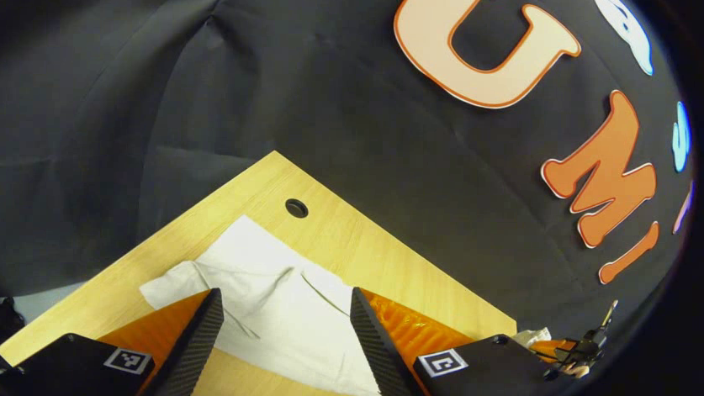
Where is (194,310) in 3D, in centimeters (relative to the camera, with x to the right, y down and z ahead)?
(-7.1, 6.4, 10.3)

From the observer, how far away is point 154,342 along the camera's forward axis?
6.7cm

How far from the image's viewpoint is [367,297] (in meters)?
0.138

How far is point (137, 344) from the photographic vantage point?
0.062 meters

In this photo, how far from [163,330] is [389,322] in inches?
3.88

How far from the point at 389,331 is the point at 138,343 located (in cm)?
10.2

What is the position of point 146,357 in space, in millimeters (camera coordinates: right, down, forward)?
(-61, 62, 53)

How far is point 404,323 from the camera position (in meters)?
0.112

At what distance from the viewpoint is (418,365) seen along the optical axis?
2.89 inches

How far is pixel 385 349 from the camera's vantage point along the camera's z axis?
0.091 metres

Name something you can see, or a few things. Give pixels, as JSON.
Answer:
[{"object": "trousers", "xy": [272, 301]}]

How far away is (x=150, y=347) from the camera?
63mm

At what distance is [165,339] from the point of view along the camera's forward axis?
0.072 meters

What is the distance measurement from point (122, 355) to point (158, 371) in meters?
0.014
